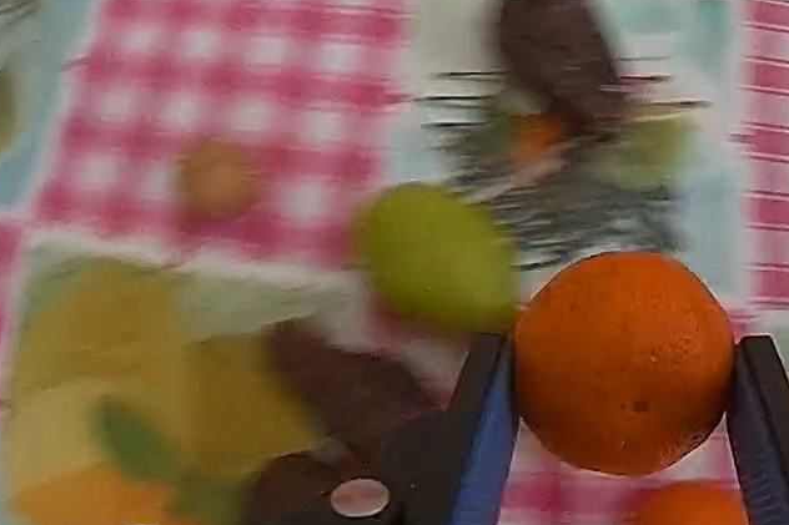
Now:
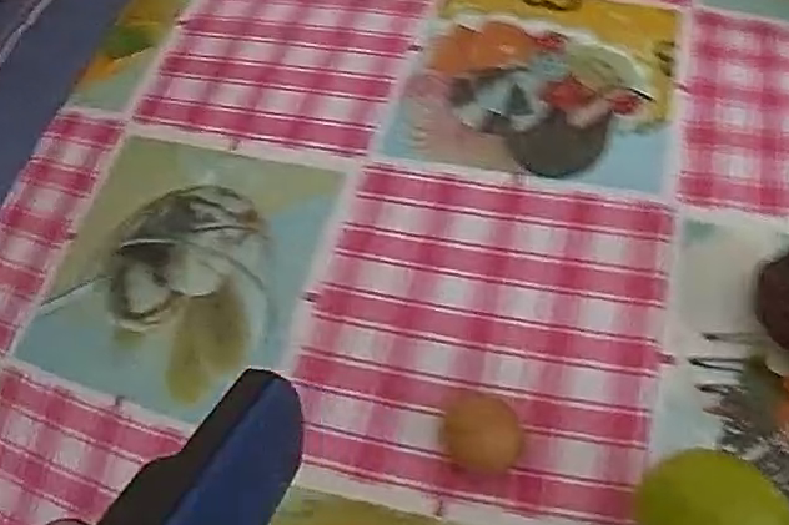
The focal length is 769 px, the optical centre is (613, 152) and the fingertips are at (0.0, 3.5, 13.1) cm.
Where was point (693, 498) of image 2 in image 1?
[405, 235]
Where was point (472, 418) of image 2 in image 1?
[198, 161]
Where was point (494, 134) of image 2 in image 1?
out of view
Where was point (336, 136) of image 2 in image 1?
out of view
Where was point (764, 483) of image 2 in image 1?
[487, 222]
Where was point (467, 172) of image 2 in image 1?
out of view
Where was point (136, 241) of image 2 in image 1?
out of view
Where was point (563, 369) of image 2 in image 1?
[303, 113]
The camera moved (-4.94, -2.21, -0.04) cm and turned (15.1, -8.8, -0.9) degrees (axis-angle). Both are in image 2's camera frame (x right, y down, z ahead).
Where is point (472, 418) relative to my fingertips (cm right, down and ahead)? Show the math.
Match in image 1: (198, 161)
Lens distortion: too large to triangulate
Depth: about 21.2 cm
Right of the camera: about -4.1 cm
Down from the camera: about 7.8 cm
From the fingertips = (right, down, depth) - fingertips = (-4.1, 7.8, 21.2) - (0.0, 3.5, 13.1) = (-4.1, 4.3, 8.1) cm
Would closing now pinch that exact spot? no
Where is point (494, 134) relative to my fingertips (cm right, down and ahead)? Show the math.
Match in image 1: out of view, so can't triangulate
Depth: about 30.4 cm
Right of the camera = (x - centre x) * depth / focal length = (494 - 613) * 30.4 / 769 = -4.7 cm
Down from the camera = (y - centre y) * depth / focal length = (134 - 152) * 30.4 / 769 = -0.7 cm
From the fingertips = (right, down, depth) - fingertips = (-4.7, -0.7, 30.4) - (0.0, 3.5, 13.1) = (-4.7, -4.2, 17.3) cm
Would closing now pinch that exact spot? no
